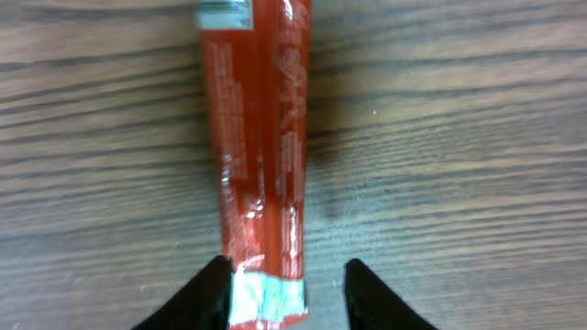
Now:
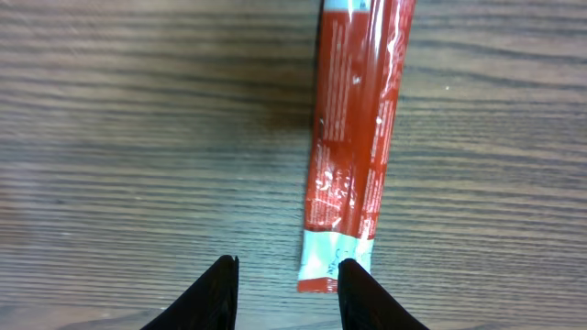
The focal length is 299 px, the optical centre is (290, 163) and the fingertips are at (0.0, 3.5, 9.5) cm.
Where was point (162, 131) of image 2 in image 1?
[77, 212]
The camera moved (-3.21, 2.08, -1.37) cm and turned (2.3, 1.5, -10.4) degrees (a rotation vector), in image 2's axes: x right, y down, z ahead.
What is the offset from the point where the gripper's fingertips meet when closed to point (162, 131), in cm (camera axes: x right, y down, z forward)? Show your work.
Match in image 1: (77, 212)
Lens distortion: small
With the camera's turn undone = (77, 212) rotated by (-2.3, -1.5, 10.4) degrees = (57, 184)
Parallax in x = 57 − 162 = -105 px
Pixels from centre = 57 − 290 = -233 px
Depth = (focal length × move right − pixels from centre × move ahead) / parallax = (299 × (-3.21) − (-233) × (-1.37)) / (-105) = (-959.79 − 319.21) / (-105) = -1279 / (-105) = 12.2 cm
Right of the camera = (x − centre x) × depth / focal length = (162 − 290) × 12.2 / 299 = -5.2 cm
Down from the camera = (y − centre y) × depth / focal length = (131 − 163) × 12.2 / 299 = -1.3 cm
Offset = (right, down, depth) − fingertips = (-5.2, -1.3, 12.2) − (0.0, 3.5, 9.5) = (-5.2, -4.8, 2.7) cm
Between the fingers? no
